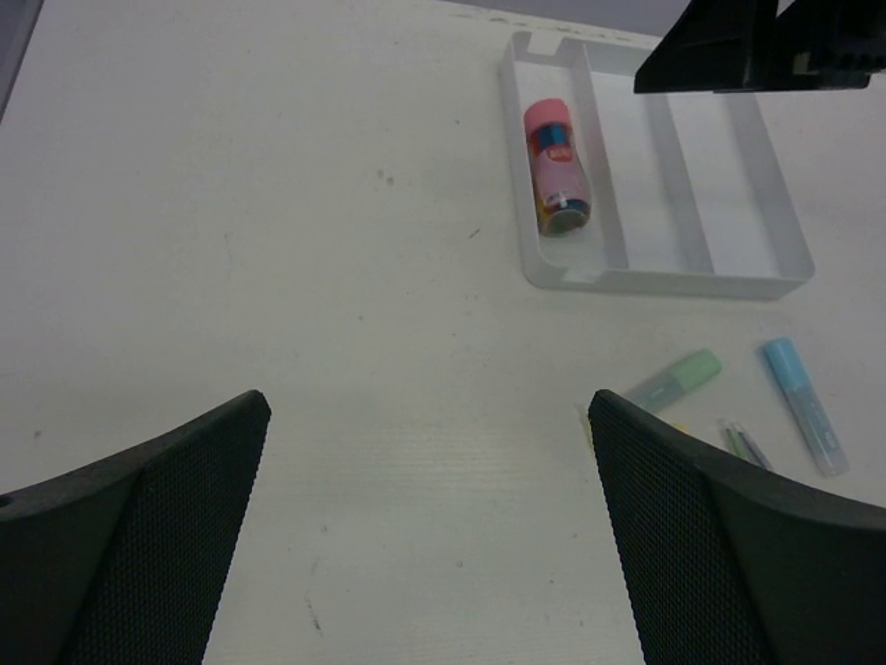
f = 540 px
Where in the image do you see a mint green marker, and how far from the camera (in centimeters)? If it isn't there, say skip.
<674, 377>, 43 centimeters
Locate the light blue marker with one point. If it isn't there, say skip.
<803, 424>
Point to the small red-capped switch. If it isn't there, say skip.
skip
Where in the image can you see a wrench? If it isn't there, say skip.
skip
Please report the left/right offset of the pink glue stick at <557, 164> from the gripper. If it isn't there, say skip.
10 centimeters to the right
